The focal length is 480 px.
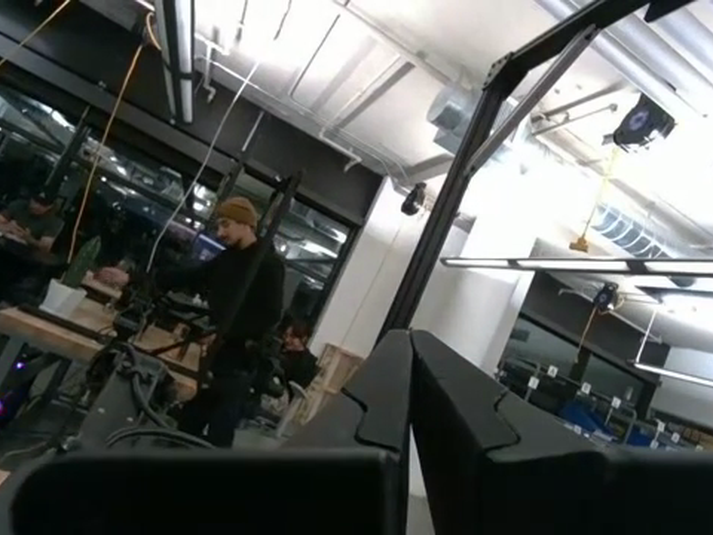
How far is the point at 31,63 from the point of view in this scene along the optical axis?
331.3cm

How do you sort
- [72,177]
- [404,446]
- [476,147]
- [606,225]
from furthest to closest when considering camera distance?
[72,177]
[606,225]
[476,147]
[404,446]

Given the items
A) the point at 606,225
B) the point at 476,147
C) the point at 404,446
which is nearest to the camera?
the point at 404,446

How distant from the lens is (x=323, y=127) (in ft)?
12.241

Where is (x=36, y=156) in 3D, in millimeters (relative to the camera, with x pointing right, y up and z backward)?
(-2219, 768, -3366)

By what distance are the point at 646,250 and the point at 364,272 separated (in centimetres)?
191.7

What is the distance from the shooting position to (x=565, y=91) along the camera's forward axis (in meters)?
2.422

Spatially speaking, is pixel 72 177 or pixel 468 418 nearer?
pixel 468 418

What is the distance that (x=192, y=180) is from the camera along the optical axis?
360.8cm

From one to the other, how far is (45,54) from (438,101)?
9.204 feet

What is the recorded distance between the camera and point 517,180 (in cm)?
303.4

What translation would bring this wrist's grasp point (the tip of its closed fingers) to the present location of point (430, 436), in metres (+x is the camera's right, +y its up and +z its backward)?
(0.000, -0.010, 0.025)

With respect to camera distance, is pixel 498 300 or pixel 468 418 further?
pixel 498 300

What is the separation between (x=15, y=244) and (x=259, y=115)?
1895 mm

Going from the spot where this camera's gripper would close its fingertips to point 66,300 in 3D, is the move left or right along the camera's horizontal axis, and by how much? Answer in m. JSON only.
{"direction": "left", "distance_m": 1.072}

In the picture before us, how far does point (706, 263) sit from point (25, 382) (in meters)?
3.015

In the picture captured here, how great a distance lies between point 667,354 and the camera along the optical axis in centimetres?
412.1

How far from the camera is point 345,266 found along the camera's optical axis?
3.728 meters

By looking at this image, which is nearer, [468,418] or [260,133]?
[468,418]

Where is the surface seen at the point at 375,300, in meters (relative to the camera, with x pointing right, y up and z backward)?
(0.146, -0.257, -3.713)

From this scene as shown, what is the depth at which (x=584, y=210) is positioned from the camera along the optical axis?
2.957m

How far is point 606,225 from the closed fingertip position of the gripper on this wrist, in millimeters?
3107

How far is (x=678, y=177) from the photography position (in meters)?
2.534

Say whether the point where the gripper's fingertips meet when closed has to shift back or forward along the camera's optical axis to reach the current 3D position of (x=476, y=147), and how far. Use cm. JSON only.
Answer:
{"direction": "forward", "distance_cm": 71.1}

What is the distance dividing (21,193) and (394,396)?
4028 millimetres

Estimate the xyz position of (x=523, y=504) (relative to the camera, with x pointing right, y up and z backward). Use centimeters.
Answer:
(1.7, -2.4, -4.7)

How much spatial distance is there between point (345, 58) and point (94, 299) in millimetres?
1896
